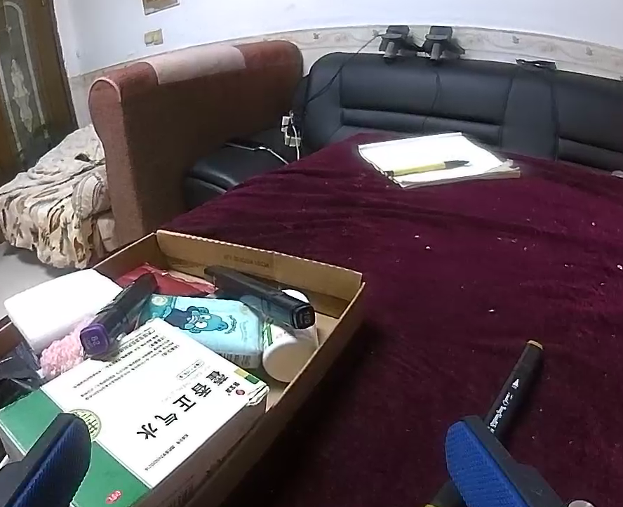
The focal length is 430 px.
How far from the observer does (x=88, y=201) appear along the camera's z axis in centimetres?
146.6

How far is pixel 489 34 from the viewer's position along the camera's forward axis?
4.706 feet

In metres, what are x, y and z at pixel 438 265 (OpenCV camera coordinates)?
(0.113, 0.009, 0.370)

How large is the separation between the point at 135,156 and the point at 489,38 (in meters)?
1.39

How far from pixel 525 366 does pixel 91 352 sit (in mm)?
241

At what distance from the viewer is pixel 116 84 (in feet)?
3.80

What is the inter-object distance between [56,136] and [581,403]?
355.2 centimetres

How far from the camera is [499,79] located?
1.32 meters

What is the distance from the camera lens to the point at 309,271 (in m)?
0.30

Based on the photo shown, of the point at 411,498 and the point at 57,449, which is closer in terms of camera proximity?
the point at 57,449

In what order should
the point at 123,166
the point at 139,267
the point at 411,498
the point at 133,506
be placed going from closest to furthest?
1. the point at 133,506
2. the point at 411,498
3. the point at 139,267
4. the point at 123,166

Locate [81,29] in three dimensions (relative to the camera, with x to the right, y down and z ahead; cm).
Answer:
(-165.2, -172.5, 257.3)

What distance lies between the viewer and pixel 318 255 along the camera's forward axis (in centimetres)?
39.5

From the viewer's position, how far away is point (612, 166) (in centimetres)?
116.7

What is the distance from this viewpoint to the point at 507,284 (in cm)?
33.8

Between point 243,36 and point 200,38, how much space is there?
0.31 meters

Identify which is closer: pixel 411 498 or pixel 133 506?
pixel 133 506
